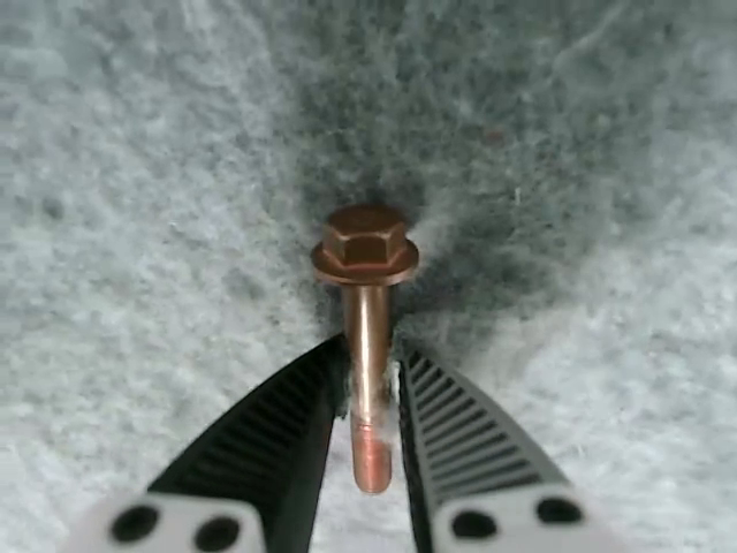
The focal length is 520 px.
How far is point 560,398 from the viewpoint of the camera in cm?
13.0

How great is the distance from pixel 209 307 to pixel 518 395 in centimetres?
8.3

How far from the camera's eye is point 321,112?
4.28 inches

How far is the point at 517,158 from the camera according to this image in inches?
4.17

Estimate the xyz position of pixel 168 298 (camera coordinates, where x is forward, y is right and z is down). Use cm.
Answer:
(13.7, -5.2, 0.5)

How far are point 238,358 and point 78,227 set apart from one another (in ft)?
0.172

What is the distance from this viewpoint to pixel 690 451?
0.430ft

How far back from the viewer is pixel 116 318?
0.470 feet

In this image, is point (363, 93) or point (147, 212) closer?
point (363, 93)

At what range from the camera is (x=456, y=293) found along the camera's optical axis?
0.400ft

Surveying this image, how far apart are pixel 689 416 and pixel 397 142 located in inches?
3.80

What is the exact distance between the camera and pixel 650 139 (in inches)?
3.96

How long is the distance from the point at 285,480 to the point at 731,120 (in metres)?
0.104

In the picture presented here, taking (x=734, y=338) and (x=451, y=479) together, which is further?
(x=734, y=338)

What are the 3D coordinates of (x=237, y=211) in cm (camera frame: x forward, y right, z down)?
(12.2, -3.1, -1.6)

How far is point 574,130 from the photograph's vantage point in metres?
0.102

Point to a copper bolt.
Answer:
(366,311)

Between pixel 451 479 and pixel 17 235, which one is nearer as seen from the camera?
pixel 451 479
